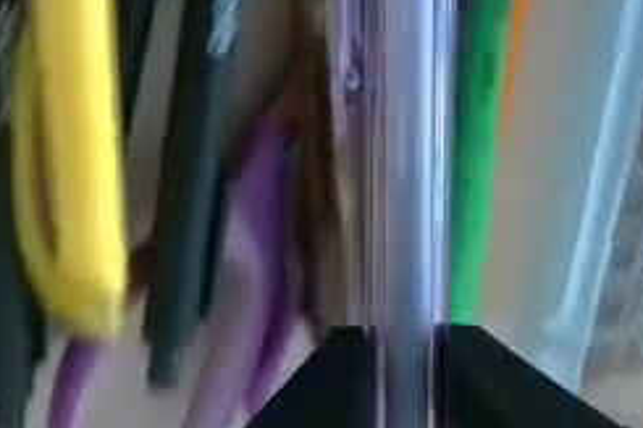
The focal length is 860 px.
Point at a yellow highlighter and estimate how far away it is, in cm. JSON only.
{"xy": [64, 59], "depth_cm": 11.5}
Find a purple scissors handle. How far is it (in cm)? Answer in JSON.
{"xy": [261, 319], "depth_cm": 16.7}
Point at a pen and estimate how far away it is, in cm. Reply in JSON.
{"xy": [203, 35], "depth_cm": 13.5}
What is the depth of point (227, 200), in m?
0.15
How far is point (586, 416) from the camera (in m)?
0.08
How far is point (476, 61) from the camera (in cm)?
16.7
